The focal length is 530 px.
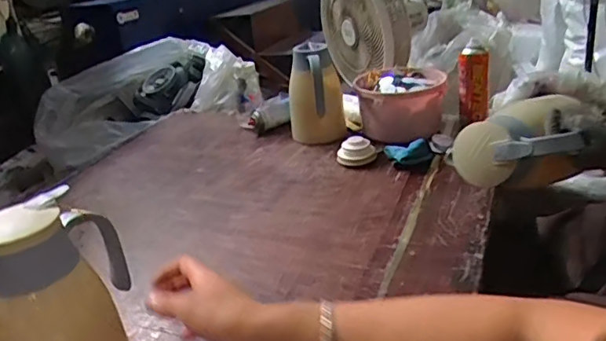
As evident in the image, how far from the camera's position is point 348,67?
160.7 centimetres

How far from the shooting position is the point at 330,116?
4.314 feet

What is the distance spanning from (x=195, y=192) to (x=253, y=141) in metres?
0.339

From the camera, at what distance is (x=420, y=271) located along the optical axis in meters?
0.795

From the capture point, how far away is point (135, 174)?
128.8 cm

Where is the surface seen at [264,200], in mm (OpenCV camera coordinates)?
(-78, 61, 1065)

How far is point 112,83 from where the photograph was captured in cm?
201.0

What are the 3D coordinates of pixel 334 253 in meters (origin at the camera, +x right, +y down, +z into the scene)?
(0.053, 0.138, 0.885)

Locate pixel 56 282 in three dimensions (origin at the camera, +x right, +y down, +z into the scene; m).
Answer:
(-0.273, 0.124, 0.590)

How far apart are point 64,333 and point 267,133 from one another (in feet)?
2.942

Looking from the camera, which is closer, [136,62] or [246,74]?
[246,74]

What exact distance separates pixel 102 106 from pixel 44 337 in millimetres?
1575

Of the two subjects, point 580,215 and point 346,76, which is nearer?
point 580,215

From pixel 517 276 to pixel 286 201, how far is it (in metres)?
0.458

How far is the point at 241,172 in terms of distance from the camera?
1.220 metres

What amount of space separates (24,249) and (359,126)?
950 millimetres

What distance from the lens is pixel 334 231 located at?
0.944m

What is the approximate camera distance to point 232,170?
1.245 m

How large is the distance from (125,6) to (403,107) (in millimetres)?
1707

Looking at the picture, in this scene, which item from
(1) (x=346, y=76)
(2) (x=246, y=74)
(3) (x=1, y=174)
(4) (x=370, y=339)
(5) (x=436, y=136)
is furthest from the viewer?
(3) (x=1, y=174)

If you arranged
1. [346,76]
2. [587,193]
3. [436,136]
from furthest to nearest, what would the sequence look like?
[346,76] → [436,136] → [587,193]

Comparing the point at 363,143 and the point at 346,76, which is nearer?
the point at 363,143

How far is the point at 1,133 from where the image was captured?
223.0 cm
